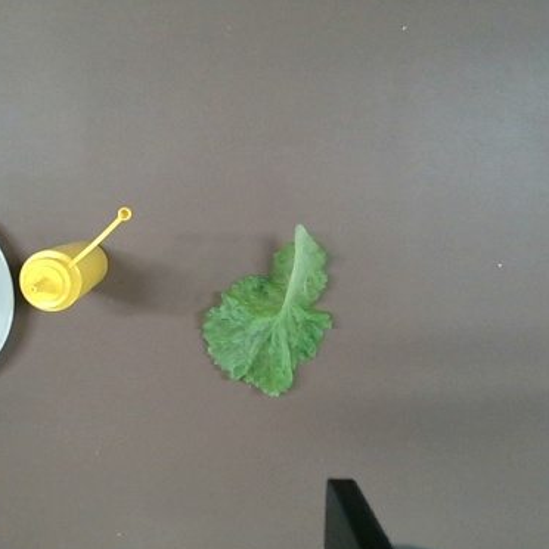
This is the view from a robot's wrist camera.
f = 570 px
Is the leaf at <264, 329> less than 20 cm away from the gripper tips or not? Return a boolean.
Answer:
False
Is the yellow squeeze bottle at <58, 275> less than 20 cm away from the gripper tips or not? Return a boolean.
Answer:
False
